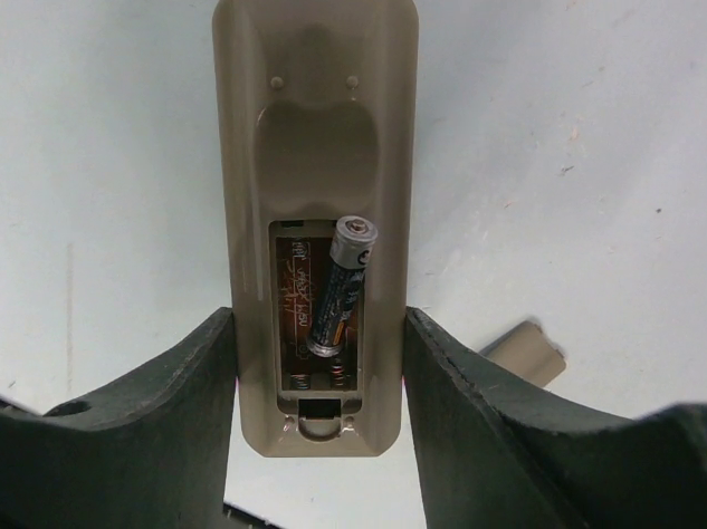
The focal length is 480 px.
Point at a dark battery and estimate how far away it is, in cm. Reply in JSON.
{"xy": [356, 233], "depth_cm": 11.7}
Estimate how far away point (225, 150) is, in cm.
11.8
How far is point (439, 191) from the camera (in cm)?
16.0
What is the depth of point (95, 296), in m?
0.175
